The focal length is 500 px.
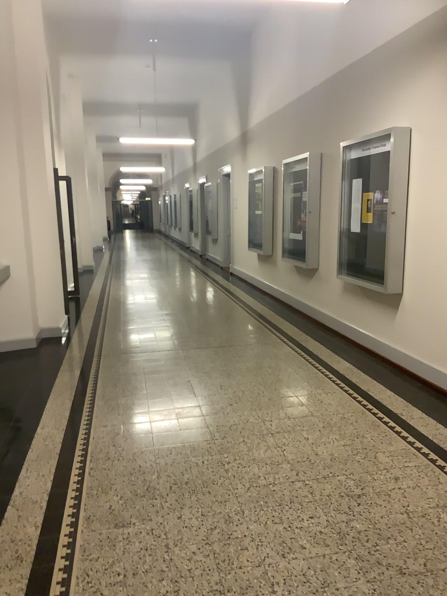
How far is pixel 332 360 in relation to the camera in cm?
489

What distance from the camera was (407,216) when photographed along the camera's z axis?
14.6 ft

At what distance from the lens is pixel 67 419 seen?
3666mm

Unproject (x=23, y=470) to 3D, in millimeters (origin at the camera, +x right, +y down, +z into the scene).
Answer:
(-1182, 1061, 2947)

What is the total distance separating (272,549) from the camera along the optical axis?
7.39 feet

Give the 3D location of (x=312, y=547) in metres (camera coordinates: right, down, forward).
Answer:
(0.41, 1.17, 2.27)

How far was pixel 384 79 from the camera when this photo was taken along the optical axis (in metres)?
4.61

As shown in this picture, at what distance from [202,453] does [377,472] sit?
1049 mm

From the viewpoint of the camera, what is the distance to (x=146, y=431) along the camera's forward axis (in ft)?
11.3

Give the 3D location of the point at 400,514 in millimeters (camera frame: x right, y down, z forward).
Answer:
(891, 1117, 2488)

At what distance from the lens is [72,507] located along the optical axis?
2.58m

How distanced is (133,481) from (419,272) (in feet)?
9.94

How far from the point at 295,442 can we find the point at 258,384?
3.62ft

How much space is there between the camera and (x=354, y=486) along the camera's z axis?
8.97ft

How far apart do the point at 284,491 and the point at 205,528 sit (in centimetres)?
52

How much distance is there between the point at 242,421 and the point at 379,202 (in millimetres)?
2595

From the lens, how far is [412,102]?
4.27 metres

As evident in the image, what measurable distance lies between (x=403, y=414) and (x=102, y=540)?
231cm
